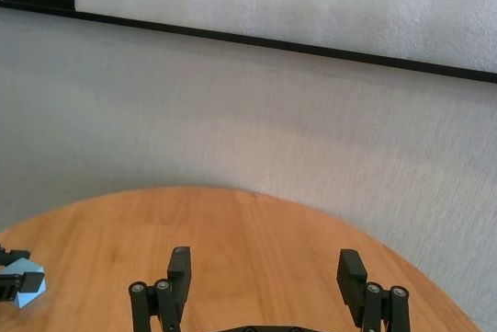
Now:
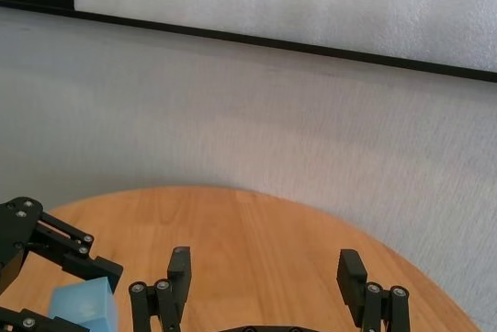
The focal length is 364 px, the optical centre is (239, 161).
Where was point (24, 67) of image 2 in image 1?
[24, 67]
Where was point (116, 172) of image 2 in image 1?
[116, 172]
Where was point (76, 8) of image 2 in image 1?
[77, 9]
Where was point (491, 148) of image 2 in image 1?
[491, 149]
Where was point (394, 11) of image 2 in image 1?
[395, 12]
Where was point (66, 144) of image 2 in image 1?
[66, 145]
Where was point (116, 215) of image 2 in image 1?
[116, 216]
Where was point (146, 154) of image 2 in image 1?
[146, 154]
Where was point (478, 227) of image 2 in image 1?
[478, 228]
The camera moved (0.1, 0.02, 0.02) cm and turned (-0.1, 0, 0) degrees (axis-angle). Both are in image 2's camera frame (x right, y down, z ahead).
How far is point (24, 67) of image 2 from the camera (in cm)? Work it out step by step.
In image 1: (24, 67)
Lens distortion: small
Without the rotation = (24, 67) rotated by (0.1, 0, 0) degrees = (24, 66)
Disparity in y = 66 - 67 = -1 px, too small to triangulate
Depth ≈ 69.9 cm
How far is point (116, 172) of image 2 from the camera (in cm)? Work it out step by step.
In image 1: (116, 172)
Lens distortion: small
Without the rotation = (116, 172) rotated by (0.1, 0, 0) degrees = (116, 171)
Disparity in y = 171 - 172 = -1 px, too small to triangulate
Depth ≈ 71.4 cm
